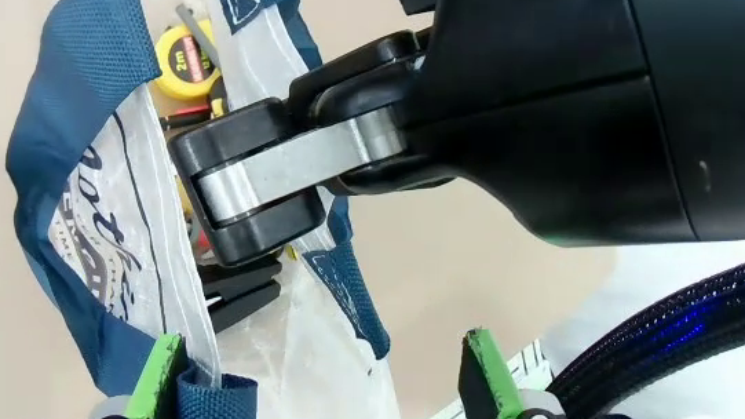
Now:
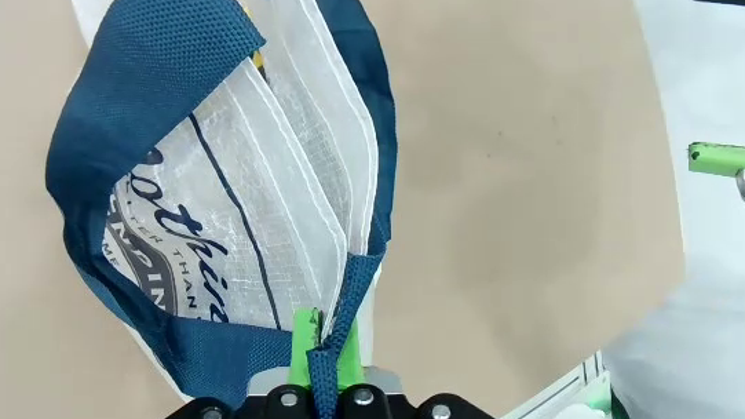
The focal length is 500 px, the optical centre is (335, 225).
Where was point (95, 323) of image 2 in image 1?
[48, 335]
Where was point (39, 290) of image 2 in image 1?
out of view
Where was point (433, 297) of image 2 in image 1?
[370, 294]
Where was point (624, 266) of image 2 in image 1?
[555, 257]
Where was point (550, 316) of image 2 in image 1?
[485, 308]
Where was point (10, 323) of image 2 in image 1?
out of view
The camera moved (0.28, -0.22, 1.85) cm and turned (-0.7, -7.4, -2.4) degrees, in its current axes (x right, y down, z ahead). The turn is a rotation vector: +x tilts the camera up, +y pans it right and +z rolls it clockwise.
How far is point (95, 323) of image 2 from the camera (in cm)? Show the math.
In image 1: (48, 335)
Lens distortion: too large to triangulate
Depth by eye ≈ 36.0 cm
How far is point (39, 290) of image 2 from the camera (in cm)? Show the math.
In image 1: out of view, so can't triangulate
Depth by eye ≈ 34.3 cm
